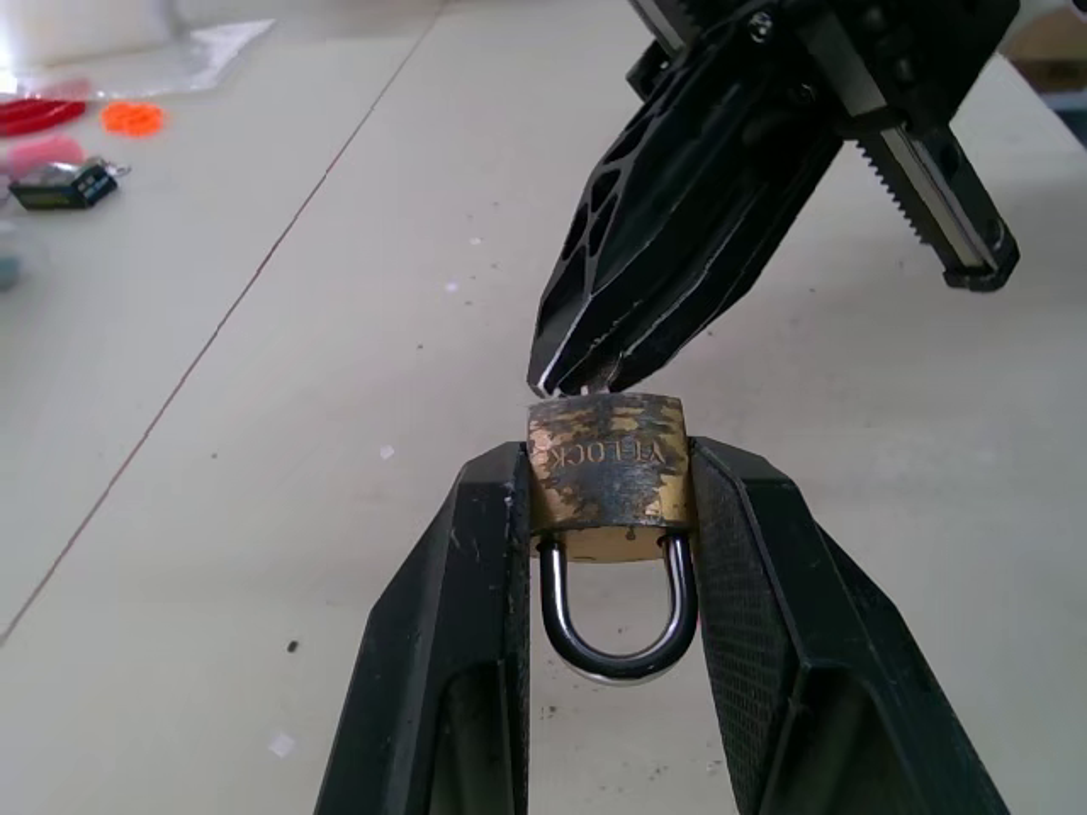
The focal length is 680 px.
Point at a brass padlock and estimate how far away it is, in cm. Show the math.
Pixel: (613, 496)
Edge pixels: (606, 395), (623, 683)
Span in pixels = √((623 − 606)² + (683 − 395)²) = 289 px
Actual span ≈ 3.9 cm
Depth = focal length × actual span / span in pixels = 680 × 3.9 / 289 = 9.2 cm
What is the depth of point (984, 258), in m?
0.126
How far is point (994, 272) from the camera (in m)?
0.127
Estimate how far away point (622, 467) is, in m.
0.092
